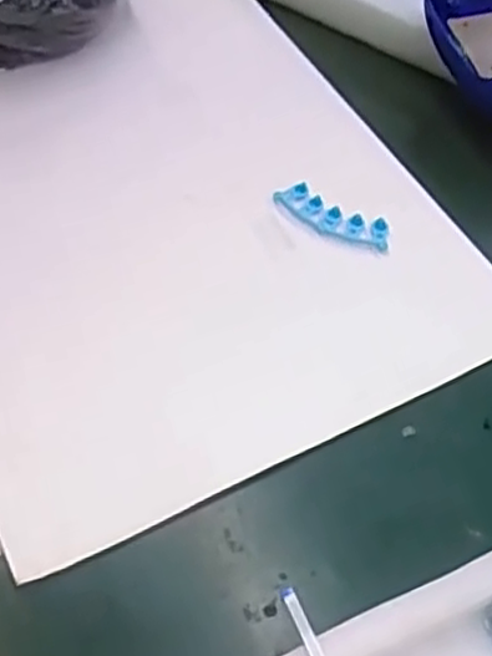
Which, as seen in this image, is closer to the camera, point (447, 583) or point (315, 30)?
point (447, 583)

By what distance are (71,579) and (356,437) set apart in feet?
0.611

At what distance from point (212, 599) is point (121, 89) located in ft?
1.524

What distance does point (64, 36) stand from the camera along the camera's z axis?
2.381 feet

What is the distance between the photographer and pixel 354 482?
526mm

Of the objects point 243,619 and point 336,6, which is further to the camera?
point 336,6

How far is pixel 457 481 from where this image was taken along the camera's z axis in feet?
1.716

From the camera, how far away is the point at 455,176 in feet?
2.495

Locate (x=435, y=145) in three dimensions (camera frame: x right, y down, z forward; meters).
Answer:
(0.174, -0.168, 0.766)

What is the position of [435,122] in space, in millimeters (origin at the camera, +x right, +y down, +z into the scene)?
(174, -189, 766)

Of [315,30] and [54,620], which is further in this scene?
[315,30]

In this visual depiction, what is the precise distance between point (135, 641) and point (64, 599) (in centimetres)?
4.8

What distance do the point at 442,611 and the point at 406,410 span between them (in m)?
0.143

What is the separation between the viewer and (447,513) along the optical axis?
20.23 inches

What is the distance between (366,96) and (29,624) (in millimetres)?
558

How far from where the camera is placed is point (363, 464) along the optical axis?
20.86 inches

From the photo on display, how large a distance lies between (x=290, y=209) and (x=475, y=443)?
0.762 feet

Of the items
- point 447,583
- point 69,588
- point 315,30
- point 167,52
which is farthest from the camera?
point 315,30

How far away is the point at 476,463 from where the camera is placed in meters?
0.527

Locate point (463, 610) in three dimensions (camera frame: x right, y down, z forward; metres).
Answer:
(0.112, 0.145, 0.436)

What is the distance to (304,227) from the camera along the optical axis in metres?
0.650

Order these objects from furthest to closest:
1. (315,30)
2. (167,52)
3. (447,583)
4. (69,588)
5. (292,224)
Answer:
(315,30)
(167,52)
(292,224)
(69,588)
(447,583)

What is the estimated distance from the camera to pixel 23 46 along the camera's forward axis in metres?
0.727
